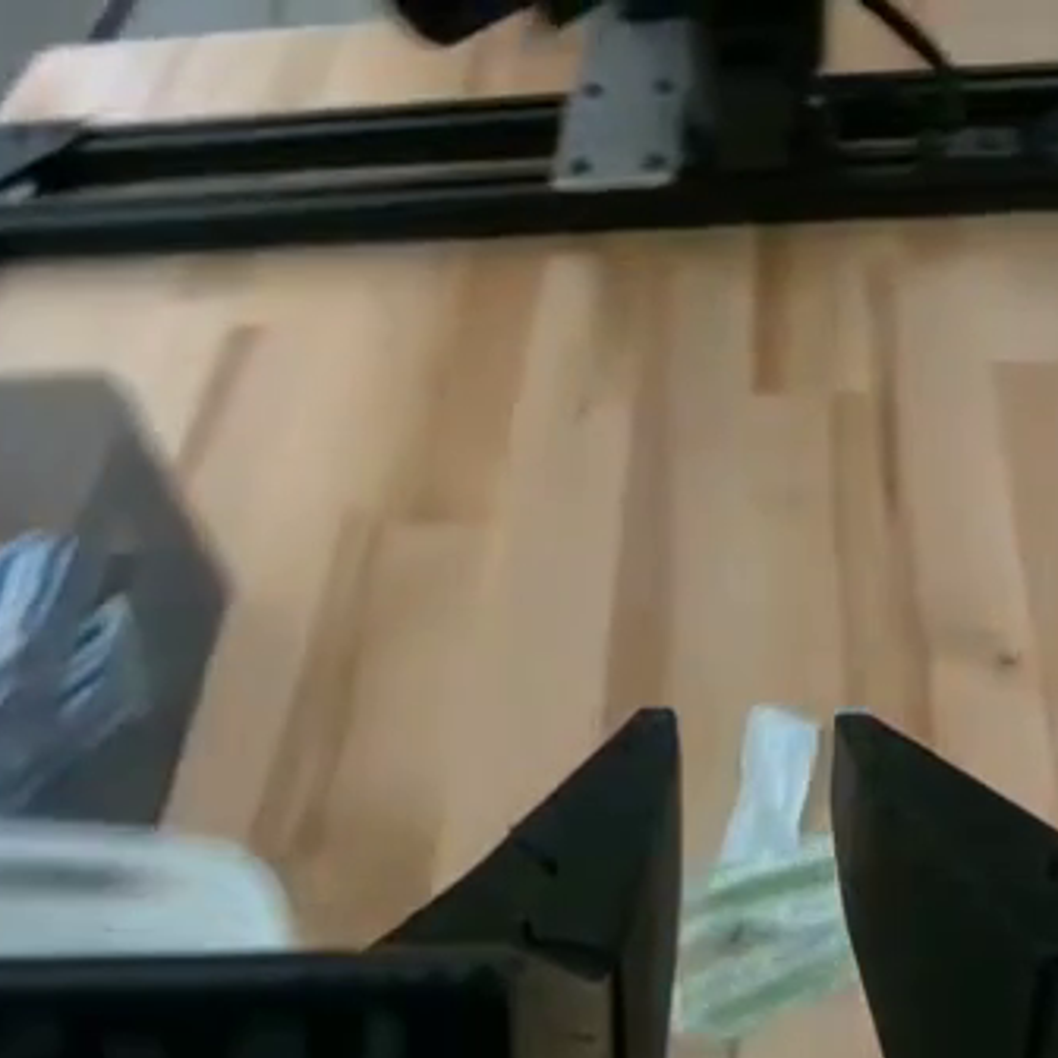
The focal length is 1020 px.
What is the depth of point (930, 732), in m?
0.297
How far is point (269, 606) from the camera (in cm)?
34.6
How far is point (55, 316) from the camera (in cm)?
44.0
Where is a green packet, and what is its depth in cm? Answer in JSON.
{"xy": [757, 876], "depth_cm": 27.8}
